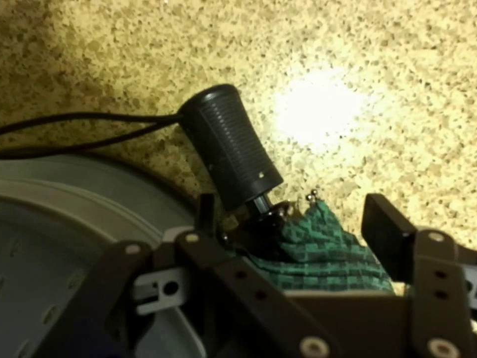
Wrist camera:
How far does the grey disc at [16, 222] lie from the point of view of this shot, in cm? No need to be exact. Somewhere near 13 cm.
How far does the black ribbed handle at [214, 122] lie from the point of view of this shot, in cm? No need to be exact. Somewhere near 17 cm.
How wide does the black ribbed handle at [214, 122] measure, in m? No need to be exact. My estimate is 0.03 m.
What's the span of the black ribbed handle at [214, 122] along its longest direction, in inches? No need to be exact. 2 in.
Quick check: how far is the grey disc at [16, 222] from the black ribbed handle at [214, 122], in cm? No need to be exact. That's roughly 9 cm.
